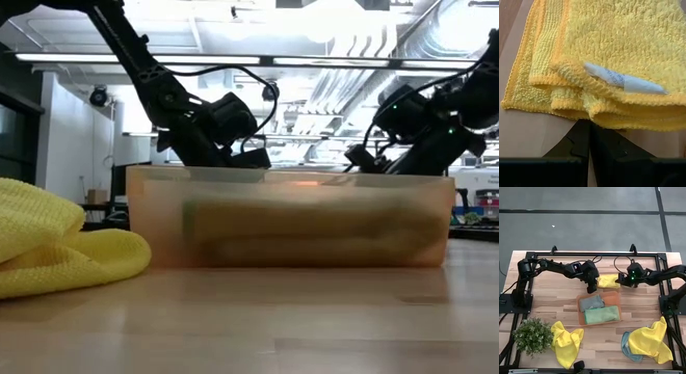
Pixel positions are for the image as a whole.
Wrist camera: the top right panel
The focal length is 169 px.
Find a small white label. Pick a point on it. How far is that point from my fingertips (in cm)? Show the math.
Where the fingertips would meet: pixel (591, 124), depth ≈ 11.0 cm
Small white label: pixel (624, 81), depth ≈ 7.2 cm
Ahead = object depth - fingertip depth = 7.2 - 11.0 = -3.8 cm
Right of the fingertips ≈ 1.0 cm
Down from the fingertips ≈ -2.5 cm
Distance = √(ahead² + right² + down²) = √((-3.8)² + 1.0² + (-2.5)²) = 4.7 cm
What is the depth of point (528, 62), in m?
0.10
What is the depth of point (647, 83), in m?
0.07
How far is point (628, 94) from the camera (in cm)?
7.2
